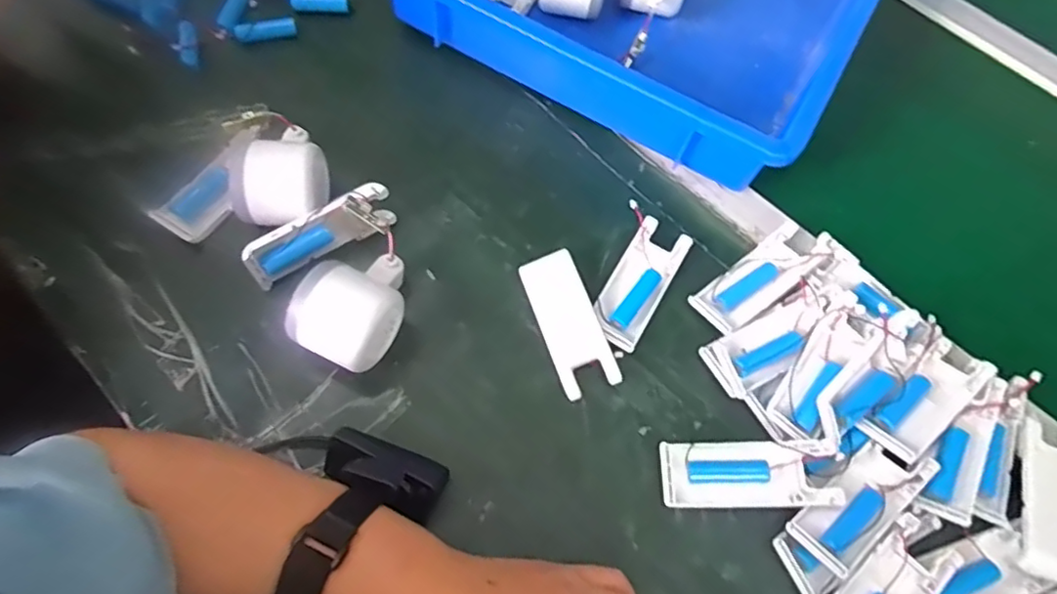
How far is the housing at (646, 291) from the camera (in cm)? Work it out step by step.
Edges: (682, 234), (620, 349)
Physical size ≈ 9.6 cm
Size in the image = √((682 − 620)² + (349 − 234)²) = 131 px
Focal length ≈ 600 px
Depth = focal length × physical size ÷ size in the image = 600 × 9.6 ÷ 131 = 44.0 cm
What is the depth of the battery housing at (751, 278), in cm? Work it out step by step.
Edges: (706, 319), (813, 236)
Physical size ≈ 10.0 cm
Size in the image = √((813 − 706)² + (319 − 236)²) = 135 px
Depth = focal length × physical size ÷ size in the image = 600 × 10.0 ÷ 135 = 44.4 cm
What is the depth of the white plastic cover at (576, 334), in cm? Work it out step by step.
Edges: (558, 249), (614, 385)
Physical size ≈ 10.4 cm
Size in the image = √((614 − 558)² + (385 − 249)²) = 147 px
Depth = focal length × physical size ÷ size in the image = 600 × 10.4 ÷ 147 = 42.4 cm
